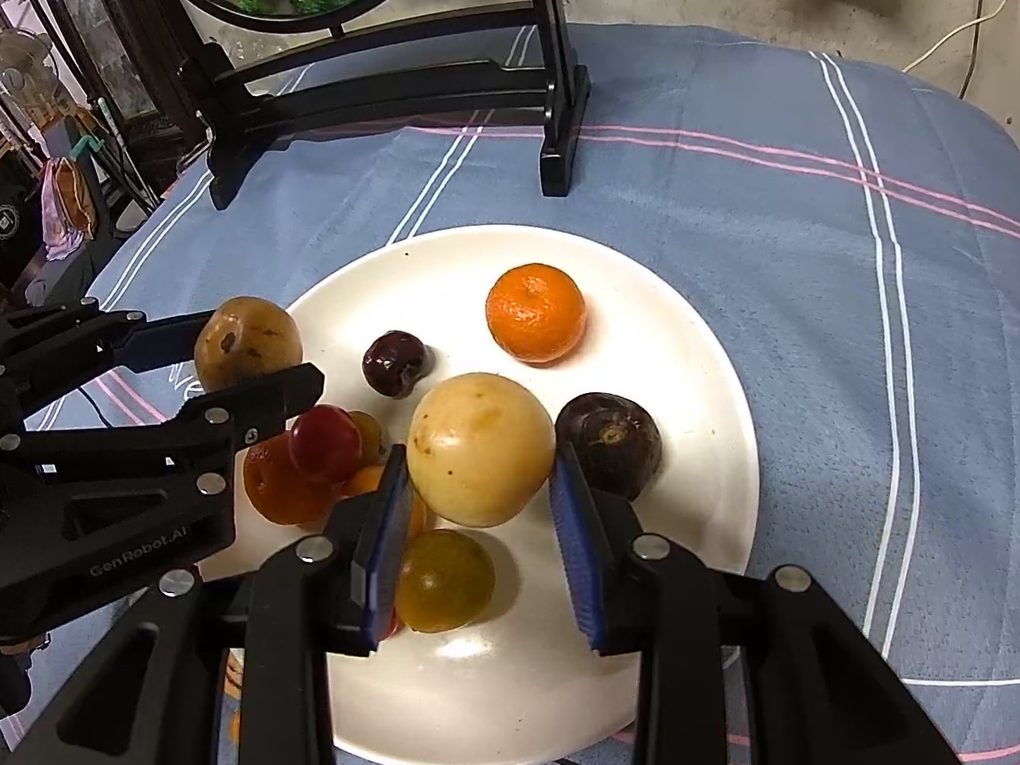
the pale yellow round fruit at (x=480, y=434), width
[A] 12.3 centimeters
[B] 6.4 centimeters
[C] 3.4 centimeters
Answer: C
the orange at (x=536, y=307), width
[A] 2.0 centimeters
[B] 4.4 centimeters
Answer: B
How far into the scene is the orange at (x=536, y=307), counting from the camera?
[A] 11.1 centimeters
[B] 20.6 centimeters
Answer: B
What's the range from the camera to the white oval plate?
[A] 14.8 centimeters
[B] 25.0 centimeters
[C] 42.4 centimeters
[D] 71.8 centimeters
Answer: A
